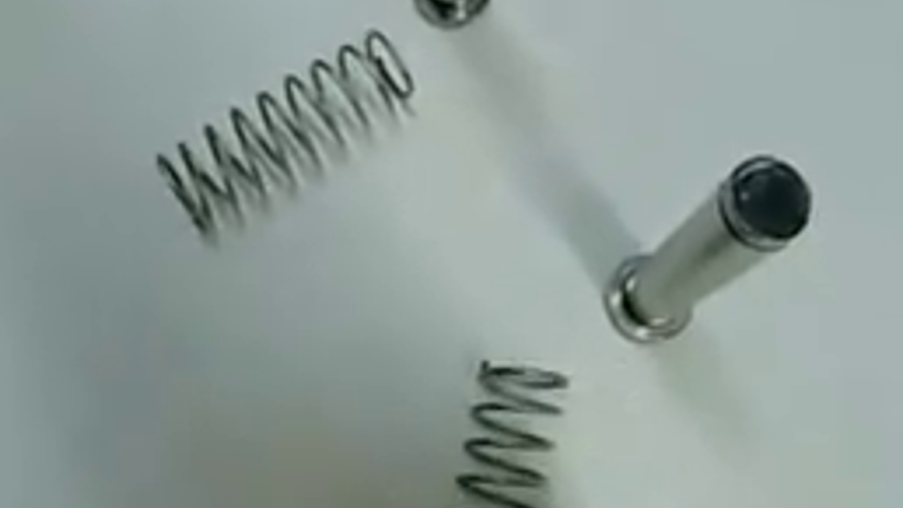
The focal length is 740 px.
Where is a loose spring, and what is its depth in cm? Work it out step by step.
Location: (292, 138)
Edge pixels: (180, 199), (405, 64)
Span in the image = sqrt((405 - 180)**2 + (199 - 64)**2) = 262 px
Physical span ~ 5.5 cm
Depth = focal length * physical span / span in the image = 740 * 5.5 / 262 = 15.5 cm
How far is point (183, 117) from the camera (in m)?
0.150
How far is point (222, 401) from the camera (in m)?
0.131
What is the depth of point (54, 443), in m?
0.126
